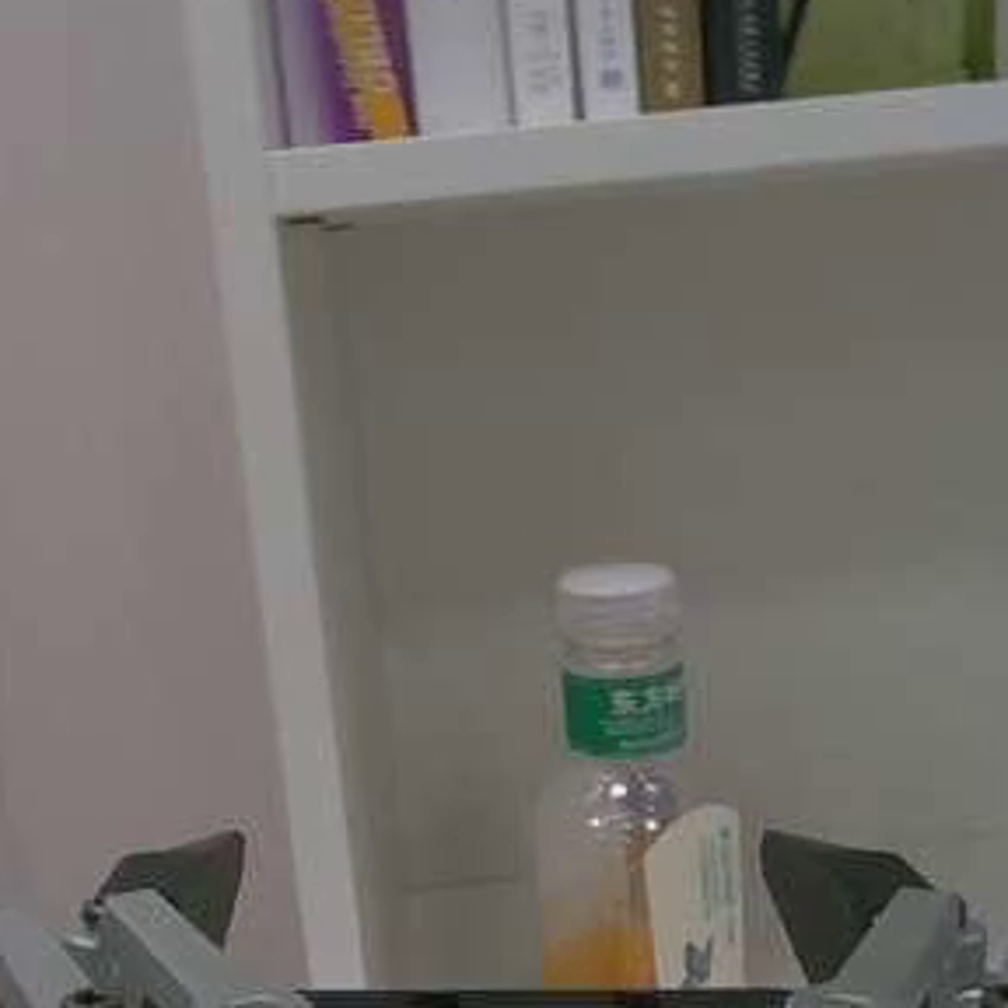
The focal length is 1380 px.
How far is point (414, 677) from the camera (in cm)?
67.0
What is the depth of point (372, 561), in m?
0.655
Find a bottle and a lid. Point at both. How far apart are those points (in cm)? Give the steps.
Bottle: at (614, 796), depth ≈ 44.8 cm
Lid: at (607, 603), depth ≈ 43.9 cm
Offset across the image ≈ 6.3 cm
Depth offset = 44.8 - 43.9 = 0.9 cm
Total distance = sqrt(offset across the image^2 + depth offset^2) = sqrt(6.3^2 + 0.9^2) = 6.4 cm
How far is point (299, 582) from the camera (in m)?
0.414
